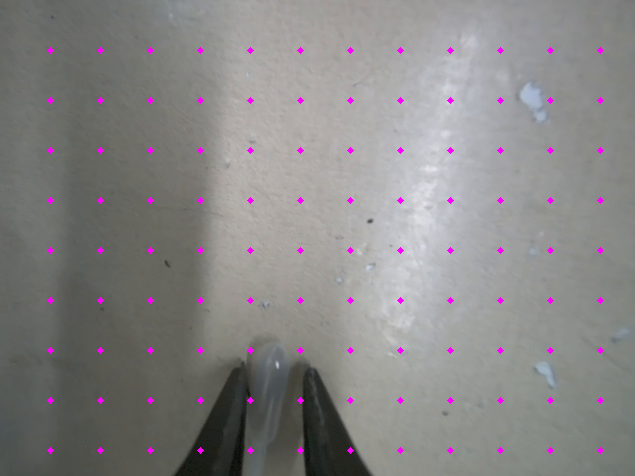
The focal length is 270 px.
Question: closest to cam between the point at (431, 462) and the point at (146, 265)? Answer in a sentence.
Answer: Of the point at (431, 462) and the point at (146, 265), nearest the camera position is the point at (146, 265).

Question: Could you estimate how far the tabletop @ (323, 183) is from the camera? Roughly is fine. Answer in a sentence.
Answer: Measured from the camera, the tabletop @ (323, 183) is 3 inches away.

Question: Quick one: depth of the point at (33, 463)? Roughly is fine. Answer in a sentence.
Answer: In this image, the depth of the point at (33, 463) is roughly 4 inches.

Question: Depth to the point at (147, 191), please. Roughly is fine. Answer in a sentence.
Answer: The photo places the point at (147, 191) at a depth of 3 inches.

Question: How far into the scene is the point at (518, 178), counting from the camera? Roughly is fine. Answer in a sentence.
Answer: The camera depth at the point at (518, 178) is 4 inches.

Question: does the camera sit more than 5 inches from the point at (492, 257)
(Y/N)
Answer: N

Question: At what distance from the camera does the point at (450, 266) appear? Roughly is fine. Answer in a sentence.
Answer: The camera depth at the point at (450, 266) is 4 inches.

